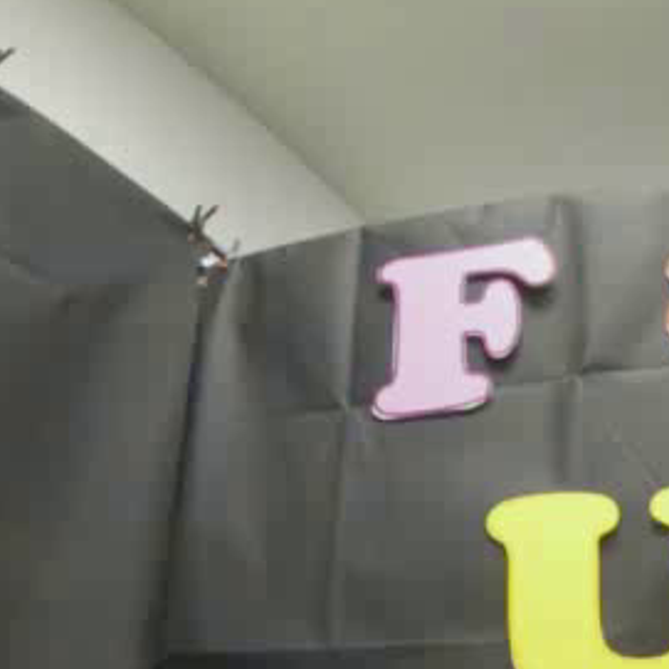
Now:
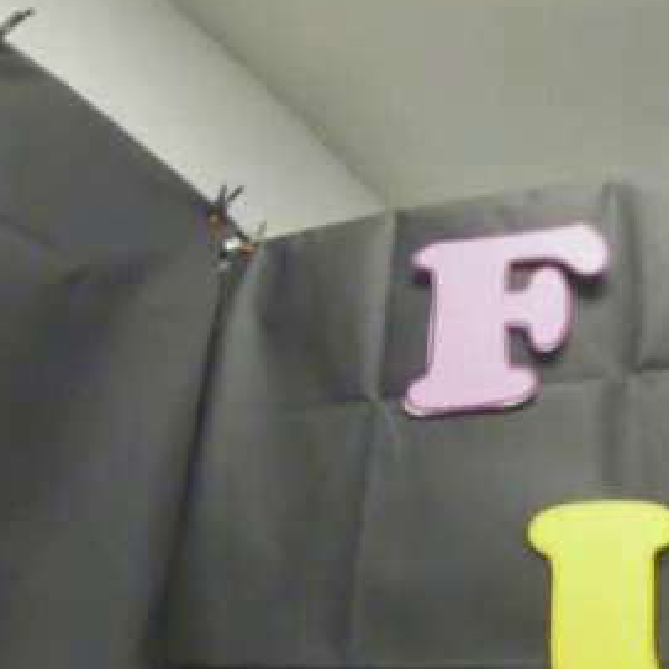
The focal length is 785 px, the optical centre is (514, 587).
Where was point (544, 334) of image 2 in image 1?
[497, 342]
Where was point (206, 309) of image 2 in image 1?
[188, 325]
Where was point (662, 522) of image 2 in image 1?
[605, 510]
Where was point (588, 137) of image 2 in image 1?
[551, 146]
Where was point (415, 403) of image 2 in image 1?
[382, 409]
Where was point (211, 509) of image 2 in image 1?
[199, 511]
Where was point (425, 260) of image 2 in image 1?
[388, 275]
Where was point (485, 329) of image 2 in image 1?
[444, 338]
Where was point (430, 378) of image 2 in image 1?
[395, 386]
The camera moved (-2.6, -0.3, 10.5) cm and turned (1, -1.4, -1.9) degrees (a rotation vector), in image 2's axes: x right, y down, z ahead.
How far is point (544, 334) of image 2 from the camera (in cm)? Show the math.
In image 1: (497, 342)
Lens distortion: too large to triangulate
Estimated depth ≈ 100.3 cm
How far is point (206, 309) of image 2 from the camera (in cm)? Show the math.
In image 1: (188, 325)
Lens distortion: too large to triangulate
Estimated depth ≈ 114.0 cm
